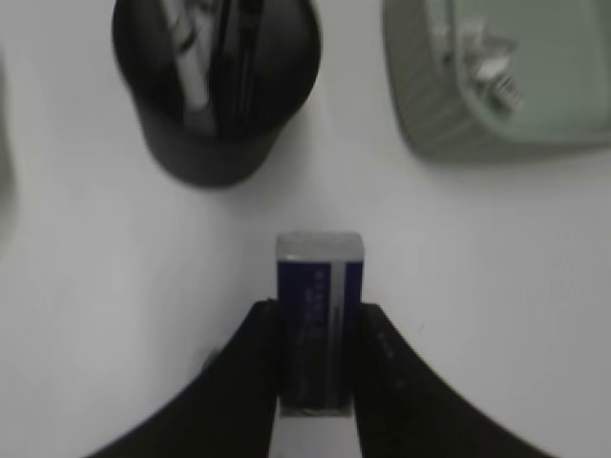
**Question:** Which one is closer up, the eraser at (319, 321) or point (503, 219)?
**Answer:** The eraser at (319, 321).

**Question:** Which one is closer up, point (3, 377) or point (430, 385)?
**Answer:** Point (430, 385).

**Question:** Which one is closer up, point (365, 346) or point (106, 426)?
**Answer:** Point (365, 346).

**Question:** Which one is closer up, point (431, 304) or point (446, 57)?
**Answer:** Point (446, 57).

